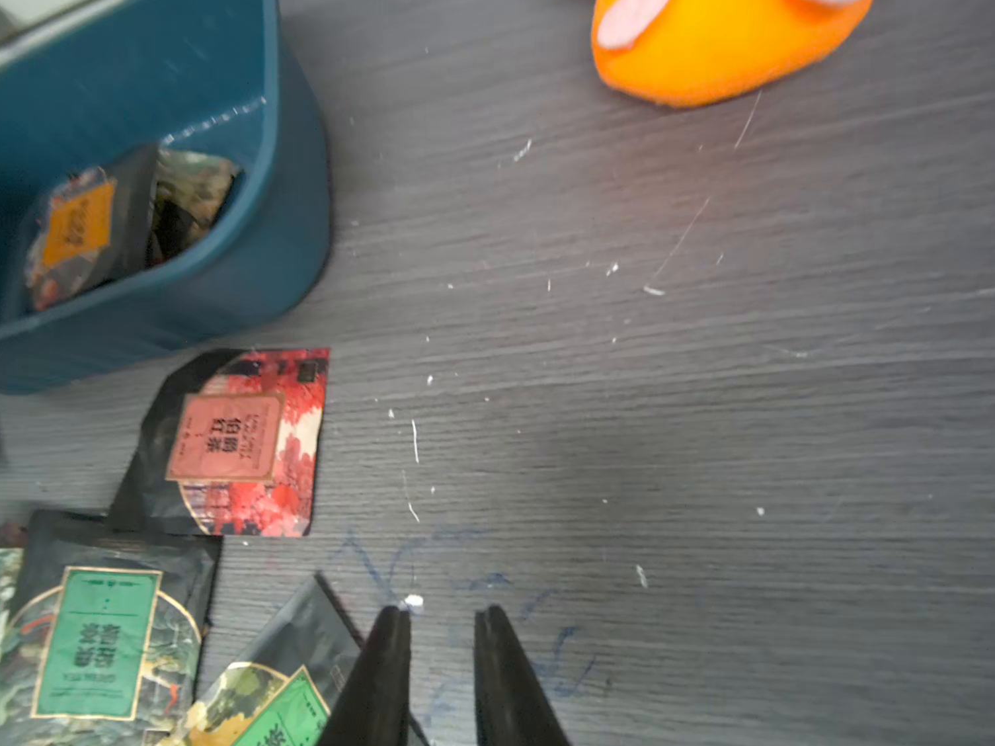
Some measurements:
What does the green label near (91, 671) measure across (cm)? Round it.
3 cm
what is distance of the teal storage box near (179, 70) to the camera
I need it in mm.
243 mm
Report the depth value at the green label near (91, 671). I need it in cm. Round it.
17 cm
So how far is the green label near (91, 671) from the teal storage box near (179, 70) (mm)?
271 mm
